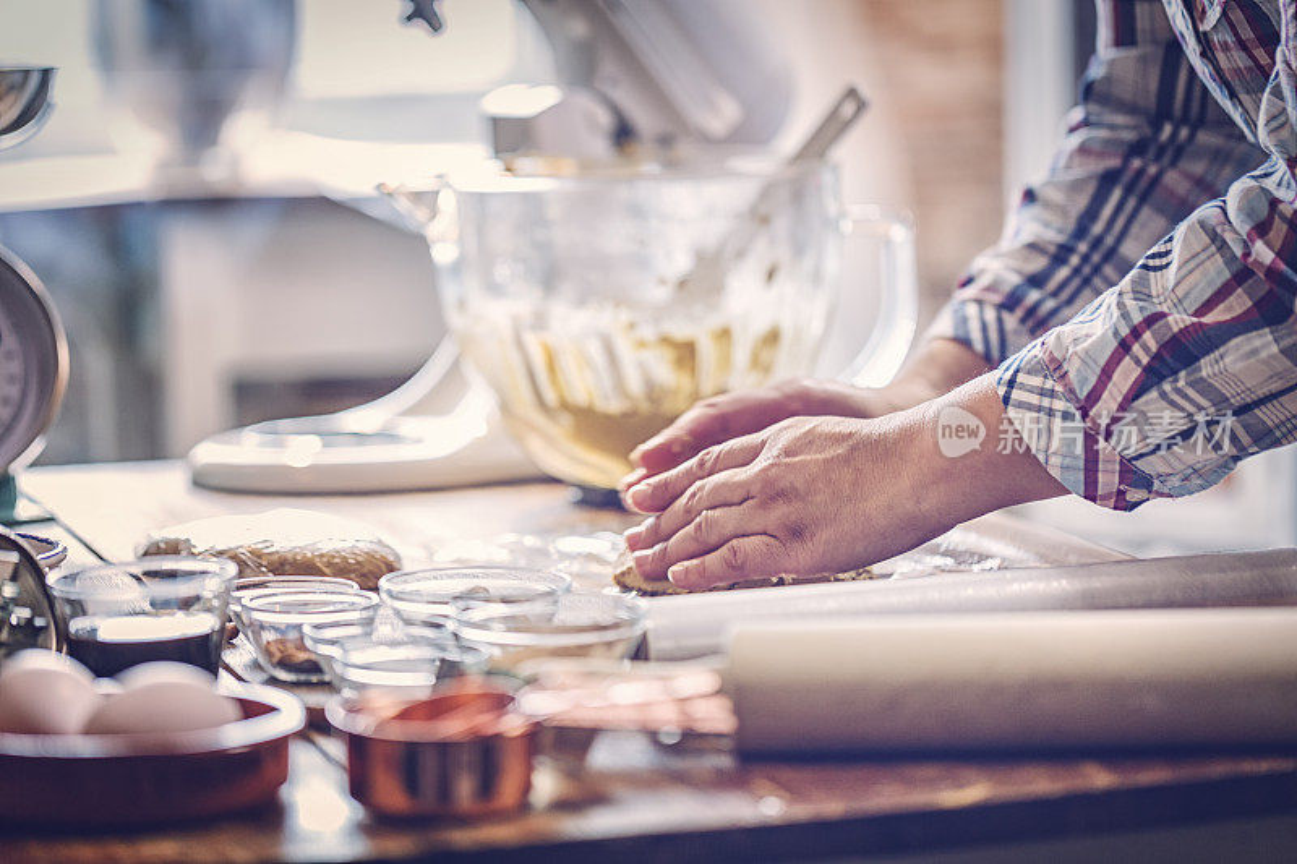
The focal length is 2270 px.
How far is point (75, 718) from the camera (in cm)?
94.1
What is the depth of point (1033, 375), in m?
1.173
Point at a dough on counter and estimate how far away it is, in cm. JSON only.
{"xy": [282, 545], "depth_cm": 124.6}
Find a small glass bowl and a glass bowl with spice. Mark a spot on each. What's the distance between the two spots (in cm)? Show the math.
Small glass bowl: pixel (466, 590), depth ~ 113.0 cm
Glass bowl with spice: pixel (289, 624), depth ~ 108.8 cm
Difference in the image plane ~ 8.3 cm
Depth difference = 113.0 - 108.8 = 4.2 cm
Total distance = sqrt(difference in the image plane**2 + depth difference**2) = sqrt(8.3**2 + 4.2**2) = 9.3 cm
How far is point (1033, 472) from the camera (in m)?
1.192
